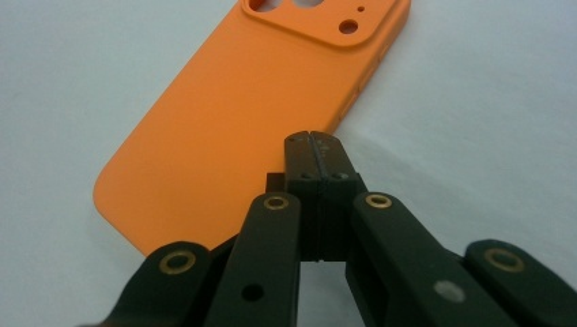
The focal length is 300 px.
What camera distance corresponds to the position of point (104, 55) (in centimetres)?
16.4

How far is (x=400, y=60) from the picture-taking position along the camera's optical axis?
120 millimetres

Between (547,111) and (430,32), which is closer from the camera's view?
(547,111)

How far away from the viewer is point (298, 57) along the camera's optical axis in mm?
114

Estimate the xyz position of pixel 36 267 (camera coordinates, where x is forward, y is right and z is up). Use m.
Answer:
(0.124, -0.106, -0.044)

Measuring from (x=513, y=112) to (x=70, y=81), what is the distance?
211 mm

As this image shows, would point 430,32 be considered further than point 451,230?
Yes

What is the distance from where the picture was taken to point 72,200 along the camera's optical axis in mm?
132

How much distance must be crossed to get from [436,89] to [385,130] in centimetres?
2.5

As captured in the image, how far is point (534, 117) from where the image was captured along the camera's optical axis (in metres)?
0.10

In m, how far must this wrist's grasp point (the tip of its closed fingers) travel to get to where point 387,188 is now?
0.03

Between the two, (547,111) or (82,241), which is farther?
(82,241)

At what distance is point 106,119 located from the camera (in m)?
0.15

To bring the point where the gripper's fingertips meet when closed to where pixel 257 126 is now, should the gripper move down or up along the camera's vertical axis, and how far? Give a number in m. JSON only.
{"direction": "up", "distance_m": 0.022}

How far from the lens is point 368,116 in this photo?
0.11m

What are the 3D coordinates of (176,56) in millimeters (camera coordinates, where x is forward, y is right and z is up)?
(151, -57, 55)

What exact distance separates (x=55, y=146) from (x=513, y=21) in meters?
0.21

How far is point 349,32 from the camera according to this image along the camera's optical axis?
11.3cm

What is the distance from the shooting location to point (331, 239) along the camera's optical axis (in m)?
0.08

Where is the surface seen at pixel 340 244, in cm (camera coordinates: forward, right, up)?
(8.2, 1.5, -2.2)

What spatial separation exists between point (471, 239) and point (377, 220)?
4.3 centimetres

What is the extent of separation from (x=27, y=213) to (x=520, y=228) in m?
0.20

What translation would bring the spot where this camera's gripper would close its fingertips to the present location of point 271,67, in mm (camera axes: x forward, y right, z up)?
(3, -15, 46)

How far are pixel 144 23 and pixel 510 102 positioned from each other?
18.1 cm

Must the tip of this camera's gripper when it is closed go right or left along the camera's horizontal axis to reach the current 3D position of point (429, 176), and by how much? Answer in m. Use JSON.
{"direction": "right", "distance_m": 0.039}
